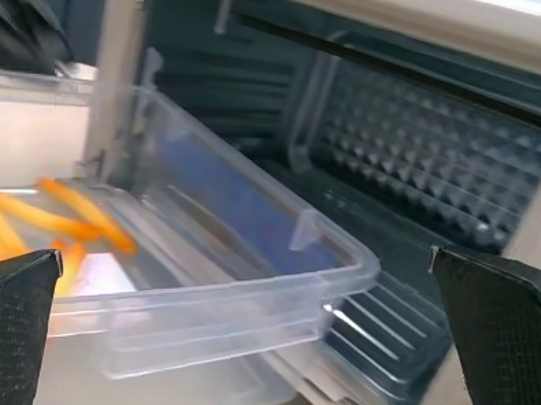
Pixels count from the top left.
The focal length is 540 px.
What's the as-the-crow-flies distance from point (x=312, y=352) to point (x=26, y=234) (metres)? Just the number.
0.148

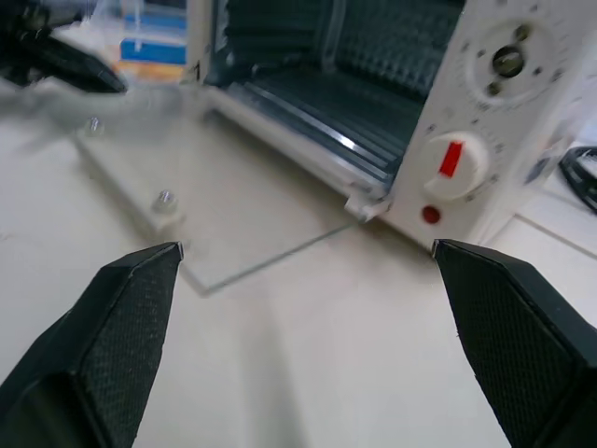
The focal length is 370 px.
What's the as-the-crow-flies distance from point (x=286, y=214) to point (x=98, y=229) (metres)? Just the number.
0.130

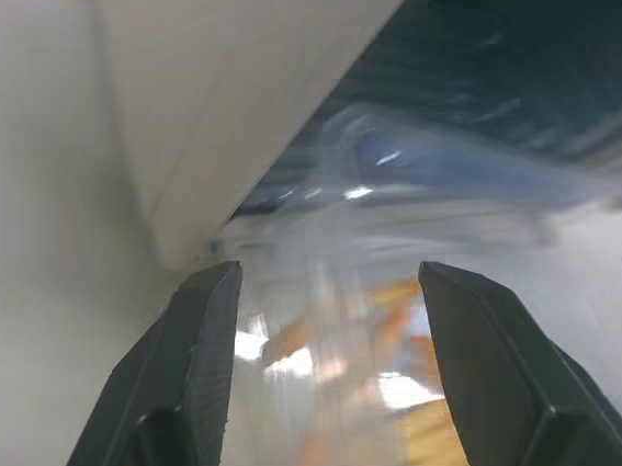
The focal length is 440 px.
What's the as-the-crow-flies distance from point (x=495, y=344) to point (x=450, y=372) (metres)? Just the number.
0.020

